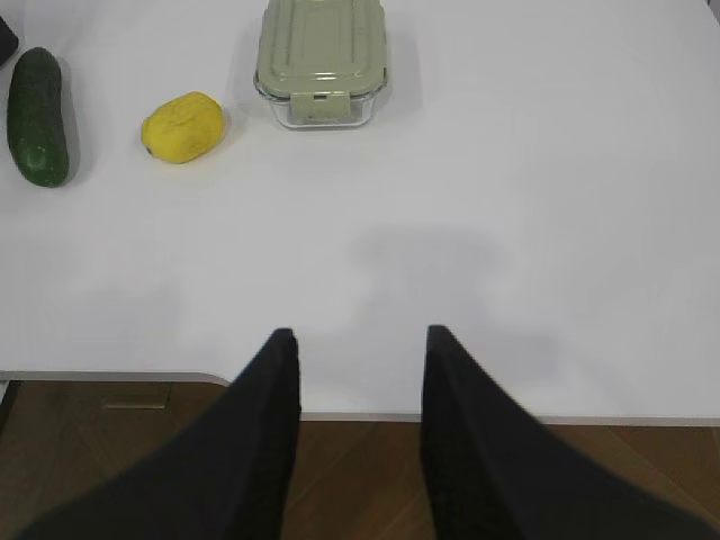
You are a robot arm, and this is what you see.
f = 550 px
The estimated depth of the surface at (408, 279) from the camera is 39.0 cm.
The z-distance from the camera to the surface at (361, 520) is 116.4 cm.
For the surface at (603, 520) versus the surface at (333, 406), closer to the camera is the surface at (603, 520).
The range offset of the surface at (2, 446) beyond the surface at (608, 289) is 83.9 cm.
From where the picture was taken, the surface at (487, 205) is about 42.7 cm away.
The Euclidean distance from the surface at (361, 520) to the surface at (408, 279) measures 94.7 cm.
